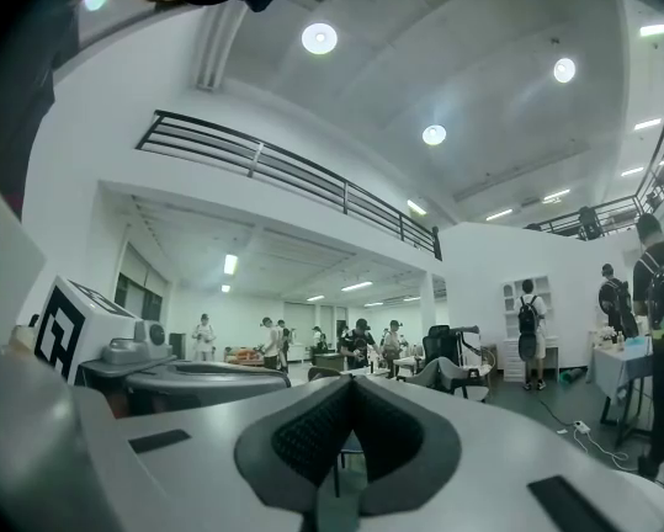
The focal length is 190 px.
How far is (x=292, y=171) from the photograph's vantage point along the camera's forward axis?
2.896 meters

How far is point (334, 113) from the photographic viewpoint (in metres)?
3.980

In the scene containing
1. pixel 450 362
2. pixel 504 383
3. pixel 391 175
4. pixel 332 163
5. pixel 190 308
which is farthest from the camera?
pixel 190 308

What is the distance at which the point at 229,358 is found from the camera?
525.0 cm

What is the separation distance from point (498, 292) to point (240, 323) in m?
7.730

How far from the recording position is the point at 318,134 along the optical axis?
3.669 metres

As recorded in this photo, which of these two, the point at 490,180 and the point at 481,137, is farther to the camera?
the point at 490,180

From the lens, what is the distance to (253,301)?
21.689 ft

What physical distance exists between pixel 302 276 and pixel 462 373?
4.240m

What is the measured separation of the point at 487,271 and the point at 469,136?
395.0 centimetres

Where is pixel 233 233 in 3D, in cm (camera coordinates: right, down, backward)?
(-170.6, -57.9, -307.3)

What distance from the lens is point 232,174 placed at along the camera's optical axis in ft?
6.773

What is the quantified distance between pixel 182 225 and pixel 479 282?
615.6 cm

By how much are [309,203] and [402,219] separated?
264.7 centimetres

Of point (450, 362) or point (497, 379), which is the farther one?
point (497, 379)

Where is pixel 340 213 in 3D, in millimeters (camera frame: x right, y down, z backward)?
(126, -811, -2841)

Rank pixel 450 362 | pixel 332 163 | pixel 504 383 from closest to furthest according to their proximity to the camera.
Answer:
1. pixel 450 362
2. pixel 504 383
3. pixel 332 163

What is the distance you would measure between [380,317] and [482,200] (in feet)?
21.769

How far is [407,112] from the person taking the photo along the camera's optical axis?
377.5 centimetres

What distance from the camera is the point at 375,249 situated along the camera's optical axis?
10.254 ft

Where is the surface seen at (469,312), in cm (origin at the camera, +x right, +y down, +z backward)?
(324.7, 105.3, -361.4)

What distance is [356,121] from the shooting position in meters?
4.153

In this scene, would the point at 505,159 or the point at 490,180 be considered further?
the point at 490,180
